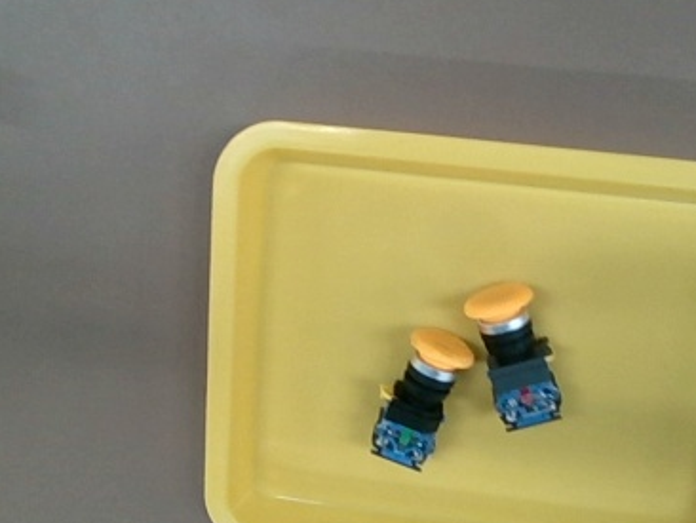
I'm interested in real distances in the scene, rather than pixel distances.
- Quick check: how far is the spot at pixel (126, 94) from the spot at pixel (40, 484)?
- Looks like 0.270 metres.
- Let me know the depth of the spot at pixel (40, 484).
- 0.498 metres, roughly.
- What is the direct line distance between the spot at pixel (358, 504) and the spot at pixel (240, 368)?
- That's roughly 0.121 metres.
